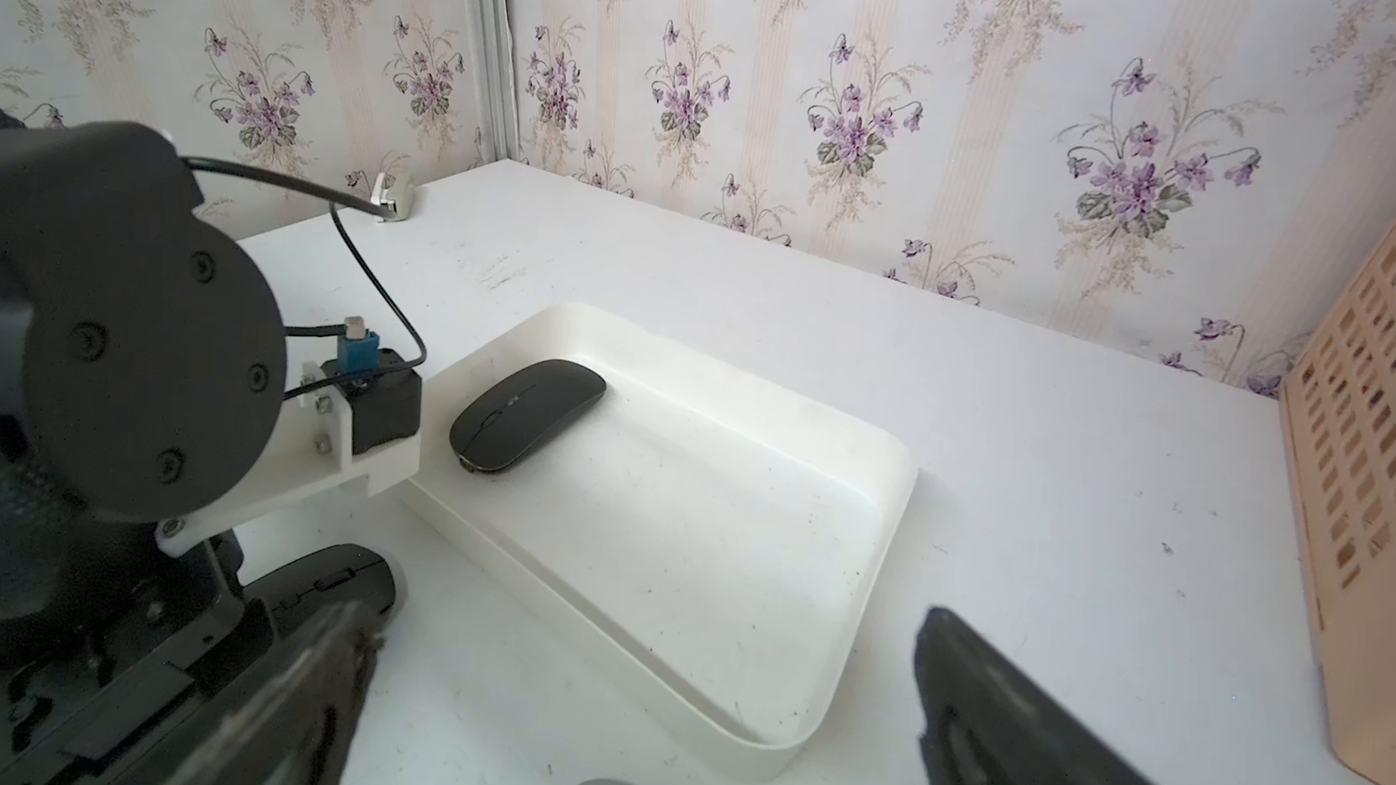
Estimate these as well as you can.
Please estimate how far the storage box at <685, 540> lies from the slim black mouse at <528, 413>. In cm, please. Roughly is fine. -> 12 cm
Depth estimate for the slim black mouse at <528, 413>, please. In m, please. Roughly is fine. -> 0.37 m
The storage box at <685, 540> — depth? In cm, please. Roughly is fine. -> 31 cm
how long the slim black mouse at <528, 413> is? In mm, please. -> 107 mm
